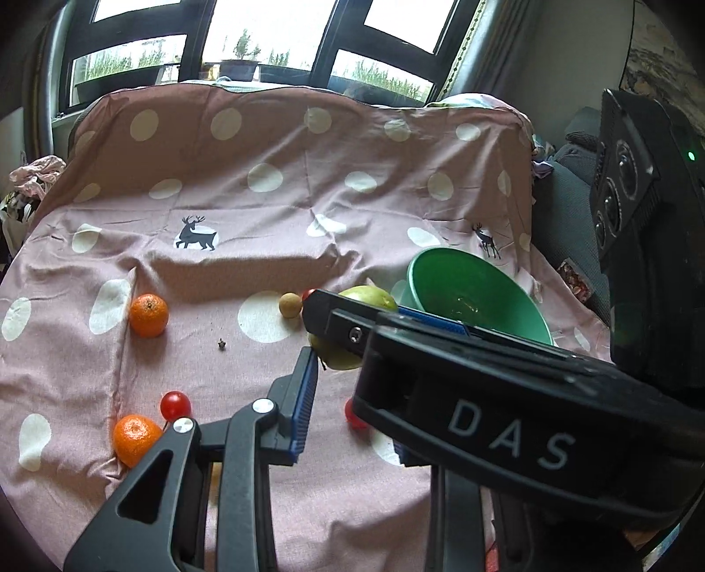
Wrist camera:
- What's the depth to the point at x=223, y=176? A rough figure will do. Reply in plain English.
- 425 millimetres, roughly.
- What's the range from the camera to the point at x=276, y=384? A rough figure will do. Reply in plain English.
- It's roughly 92 millimetres from the lens.
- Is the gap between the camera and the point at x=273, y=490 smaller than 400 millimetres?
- yes
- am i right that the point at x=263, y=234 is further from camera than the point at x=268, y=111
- no
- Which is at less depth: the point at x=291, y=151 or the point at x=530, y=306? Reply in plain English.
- The point at x=530, y=306 is the nearer one.
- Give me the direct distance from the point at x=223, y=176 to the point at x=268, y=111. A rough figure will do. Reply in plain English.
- Around 176 millimetres, point to point.
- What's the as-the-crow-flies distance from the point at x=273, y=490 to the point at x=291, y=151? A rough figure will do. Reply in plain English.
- Just about 539 millimetres.
